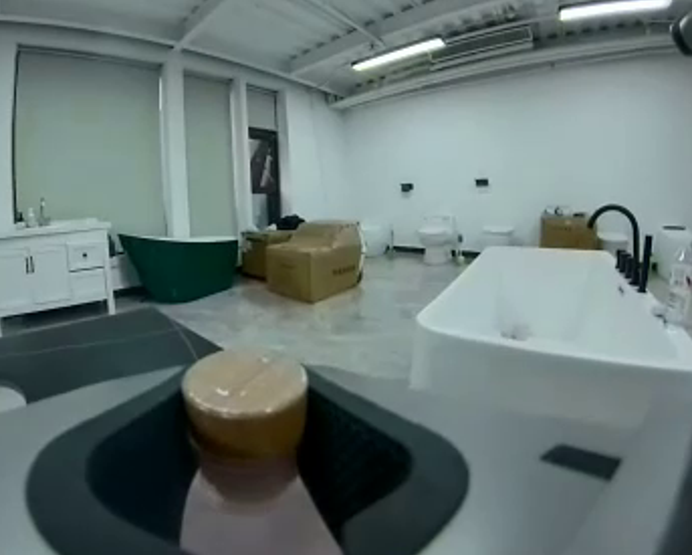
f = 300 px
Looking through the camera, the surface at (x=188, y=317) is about 2.16 metres away.
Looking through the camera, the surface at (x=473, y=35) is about 2.94 metres away.
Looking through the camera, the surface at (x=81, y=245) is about 1.70 metres away.
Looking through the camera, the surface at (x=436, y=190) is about 4.55 metres away.
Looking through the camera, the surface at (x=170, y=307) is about 2.31 metres away.
